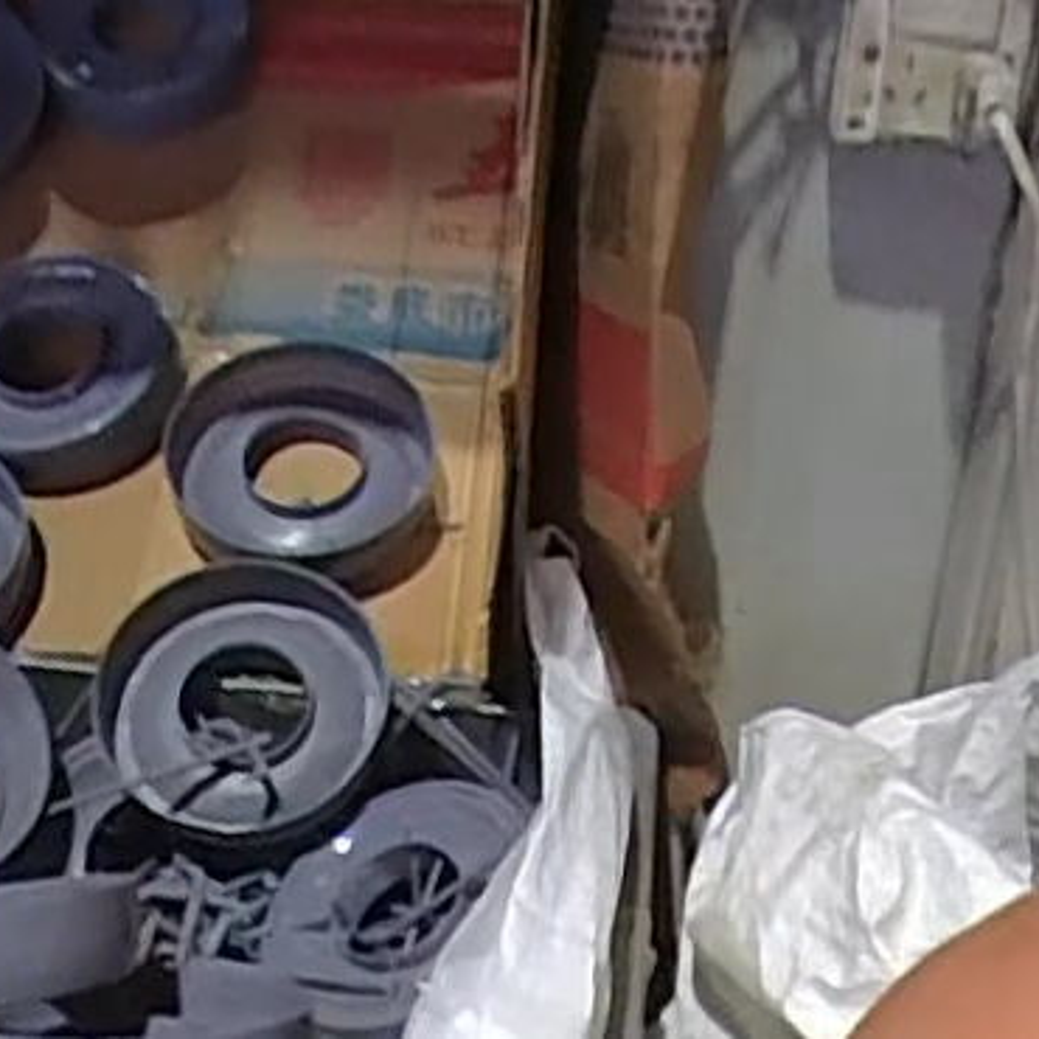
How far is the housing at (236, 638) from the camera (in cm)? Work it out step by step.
Opposite edges: (95, 698), (390, 698)
True span ~ 16.1 cm
Apparent span = 390 - 95 = 295 px
Focal length ~ 1670 px
Depth = focal length * true span / apparent span = 1670 * 16.1 / 295 = 91.1 cm
